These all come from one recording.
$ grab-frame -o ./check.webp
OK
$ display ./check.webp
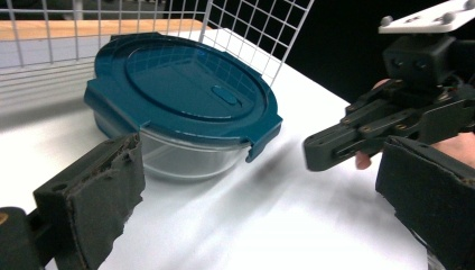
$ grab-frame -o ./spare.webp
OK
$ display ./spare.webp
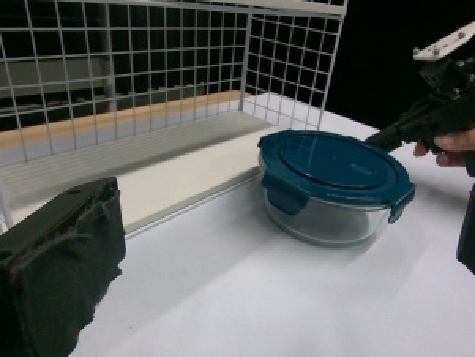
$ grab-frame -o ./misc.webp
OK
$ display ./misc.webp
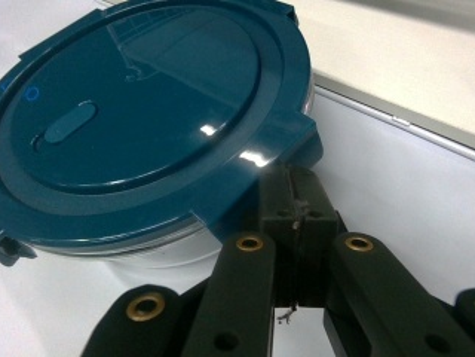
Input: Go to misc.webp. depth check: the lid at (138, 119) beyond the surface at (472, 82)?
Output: Nope
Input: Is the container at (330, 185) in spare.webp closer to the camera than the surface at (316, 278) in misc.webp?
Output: Nope
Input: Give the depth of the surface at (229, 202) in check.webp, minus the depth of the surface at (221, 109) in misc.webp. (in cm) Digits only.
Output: 11.8
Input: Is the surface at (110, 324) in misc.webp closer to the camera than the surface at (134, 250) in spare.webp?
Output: Yep
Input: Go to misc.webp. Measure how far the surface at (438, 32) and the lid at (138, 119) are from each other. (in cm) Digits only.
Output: 19.2
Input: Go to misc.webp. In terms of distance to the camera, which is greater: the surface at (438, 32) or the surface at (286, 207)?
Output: surface at (438, 32)
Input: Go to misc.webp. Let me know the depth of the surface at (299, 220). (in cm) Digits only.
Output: 7.3
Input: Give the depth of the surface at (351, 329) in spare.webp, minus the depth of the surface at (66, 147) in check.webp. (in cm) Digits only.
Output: 5.5
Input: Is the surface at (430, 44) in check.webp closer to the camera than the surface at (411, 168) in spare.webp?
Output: Yep
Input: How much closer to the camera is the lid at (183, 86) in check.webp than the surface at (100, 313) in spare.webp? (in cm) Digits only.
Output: 3.6
